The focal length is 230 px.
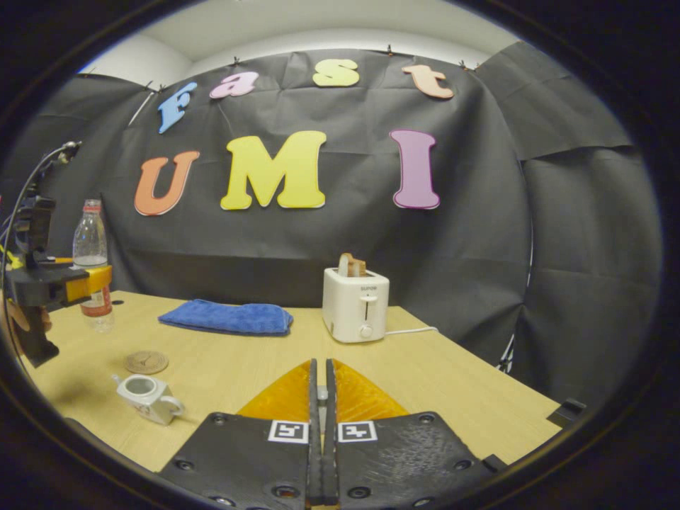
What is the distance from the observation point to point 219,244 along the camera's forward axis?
67.8cm

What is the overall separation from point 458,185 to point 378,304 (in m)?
0.50

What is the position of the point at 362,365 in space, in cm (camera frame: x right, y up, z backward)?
(4.5, -22.1, -37.4)

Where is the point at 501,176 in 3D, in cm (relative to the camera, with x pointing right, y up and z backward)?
(56.1, 32.0, -62.5)

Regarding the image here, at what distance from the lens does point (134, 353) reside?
0.884ft

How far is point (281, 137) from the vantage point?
0.67 m

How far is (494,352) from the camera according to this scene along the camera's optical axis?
0.65m

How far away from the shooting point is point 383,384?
304 mm

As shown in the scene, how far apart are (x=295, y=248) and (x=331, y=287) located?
0.683 ft

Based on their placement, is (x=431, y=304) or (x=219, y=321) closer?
(x=219, y=321)

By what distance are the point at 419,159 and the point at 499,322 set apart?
660 millimetres

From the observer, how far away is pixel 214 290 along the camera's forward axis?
2.267ft

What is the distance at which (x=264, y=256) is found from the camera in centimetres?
67.8

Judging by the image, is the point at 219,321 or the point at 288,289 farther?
the point at 288,289

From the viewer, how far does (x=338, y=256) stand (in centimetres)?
68.2

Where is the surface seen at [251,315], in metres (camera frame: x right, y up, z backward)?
(-0.222, -0.171, -0.542)

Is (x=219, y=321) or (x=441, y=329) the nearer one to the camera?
(x=219, y=321)

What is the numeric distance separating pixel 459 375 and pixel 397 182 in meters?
0.58

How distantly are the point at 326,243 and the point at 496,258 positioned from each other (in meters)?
0.56

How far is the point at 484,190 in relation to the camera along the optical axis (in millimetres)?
636

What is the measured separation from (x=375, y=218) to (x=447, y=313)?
408 mm
